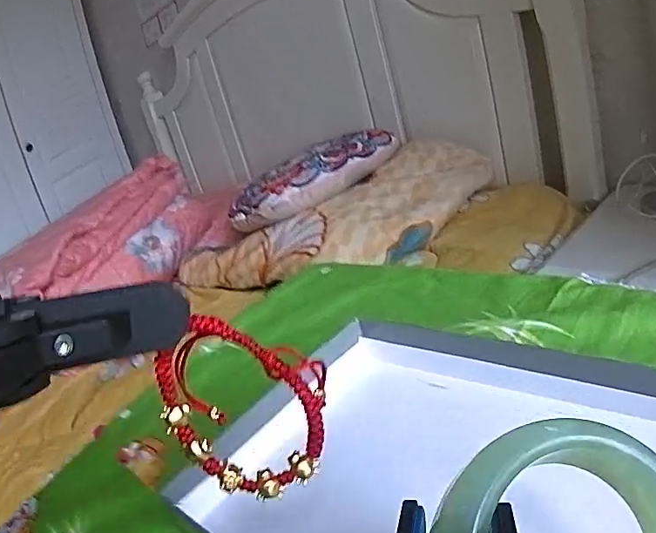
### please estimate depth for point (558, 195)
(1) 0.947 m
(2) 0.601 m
(1)

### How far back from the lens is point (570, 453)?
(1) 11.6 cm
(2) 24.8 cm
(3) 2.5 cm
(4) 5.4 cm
(1)

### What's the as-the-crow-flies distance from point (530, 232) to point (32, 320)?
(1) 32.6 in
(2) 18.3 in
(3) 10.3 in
(1)

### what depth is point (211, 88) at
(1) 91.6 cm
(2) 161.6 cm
(2)

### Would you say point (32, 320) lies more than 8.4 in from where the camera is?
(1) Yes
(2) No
(2)

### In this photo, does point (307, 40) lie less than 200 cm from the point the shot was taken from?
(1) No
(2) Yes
(2)

